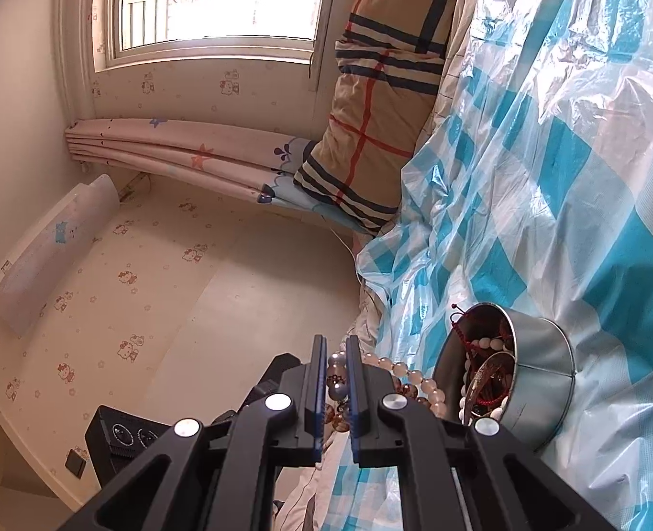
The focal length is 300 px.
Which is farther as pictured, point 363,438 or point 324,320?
point 324,320

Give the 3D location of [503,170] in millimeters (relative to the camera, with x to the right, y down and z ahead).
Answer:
(157, -86, 218)

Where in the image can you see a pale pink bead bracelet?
(411, 377)

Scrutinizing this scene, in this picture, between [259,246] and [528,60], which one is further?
[259,246]

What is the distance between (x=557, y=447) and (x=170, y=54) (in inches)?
66.74

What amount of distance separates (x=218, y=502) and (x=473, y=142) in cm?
48.4

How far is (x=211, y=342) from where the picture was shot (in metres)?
1.000

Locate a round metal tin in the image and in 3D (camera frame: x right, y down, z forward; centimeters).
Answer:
[543,374], at (10.7, 5.4, 10.9)

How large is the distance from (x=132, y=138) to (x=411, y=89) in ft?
4.392

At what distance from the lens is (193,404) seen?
84.3cm

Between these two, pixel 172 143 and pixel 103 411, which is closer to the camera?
pixel 103 411

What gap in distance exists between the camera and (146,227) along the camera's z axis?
1332 mm

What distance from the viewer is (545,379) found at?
0.355 feet

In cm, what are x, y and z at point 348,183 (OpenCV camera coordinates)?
(7.4, -27.5, 95.7)

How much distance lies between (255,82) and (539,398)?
1271 mm

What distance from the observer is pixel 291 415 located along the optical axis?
75mm

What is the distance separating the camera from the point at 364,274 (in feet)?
2.632

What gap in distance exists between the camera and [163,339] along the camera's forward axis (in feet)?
3.190

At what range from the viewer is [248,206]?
1490mm
